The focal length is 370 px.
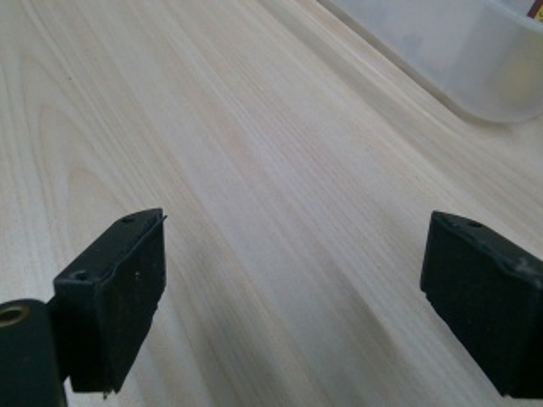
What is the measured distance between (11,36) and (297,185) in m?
0.176

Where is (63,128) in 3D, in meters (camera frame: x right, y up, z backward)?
(-0.092, 0.033, -0.159)

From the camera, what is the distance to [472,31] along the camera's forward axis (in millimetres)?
141

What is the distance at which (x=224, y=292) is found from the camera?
0.125 meters

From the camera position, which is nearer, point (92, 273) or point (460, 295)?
point (92, 273)

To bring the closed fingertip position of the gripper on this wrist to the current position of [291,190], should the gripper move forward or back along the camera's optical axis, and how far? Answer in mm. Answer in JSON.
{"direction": "forward", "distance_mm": 34}

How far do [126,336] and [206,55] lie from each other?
15.6 cm

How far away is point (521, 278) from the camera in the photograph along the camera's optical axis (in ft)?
0.216

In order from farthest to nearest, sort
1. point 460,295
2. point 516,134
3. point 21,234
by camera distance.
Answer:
point 516,134 > point 21,234 > point 460,295

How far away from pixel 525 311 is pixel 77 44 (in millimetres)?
216

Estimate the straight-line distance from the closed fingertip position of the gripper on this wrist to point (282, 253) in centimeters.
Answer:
2.3

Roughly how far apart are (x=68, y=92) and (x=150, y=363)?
0.131 meters

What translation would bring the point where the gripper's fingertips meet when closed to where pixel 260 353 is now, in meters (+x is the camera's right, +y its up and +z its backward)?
(-0.008, -0.041, -0.003)

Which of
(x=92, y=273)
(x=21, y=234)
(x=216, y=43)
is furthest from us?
(x=216, y=43)

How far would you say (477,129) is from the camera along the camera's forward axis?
0.168m

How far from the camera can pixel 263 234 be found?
0.136 m

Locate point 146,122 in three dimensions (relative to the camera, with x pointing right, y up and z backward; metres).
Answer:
(-0.056, 0.036, -0.162)

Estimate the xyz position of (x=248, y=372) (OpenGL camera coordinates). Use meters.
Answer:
(-0.007, -0.052, -0.112)

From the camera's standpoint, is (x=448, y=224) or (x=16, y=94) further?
(x=16, y=94)

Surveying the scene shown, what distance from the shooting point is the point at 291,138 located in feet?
0.528

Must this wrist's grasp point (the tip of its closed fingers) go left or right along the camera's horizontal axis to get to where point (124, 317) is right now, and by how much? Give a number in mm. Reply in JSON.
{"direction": "left", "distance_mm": 32}

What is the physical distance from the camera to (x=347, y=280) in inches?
5.08

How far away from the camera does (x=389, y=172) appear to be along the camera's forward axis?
6.05 inches

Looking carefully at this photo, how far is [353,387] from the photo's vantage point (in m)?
0.112

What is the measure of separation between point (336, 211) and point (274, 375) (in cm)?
6.3

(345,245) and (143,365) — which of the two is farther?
(345,245)
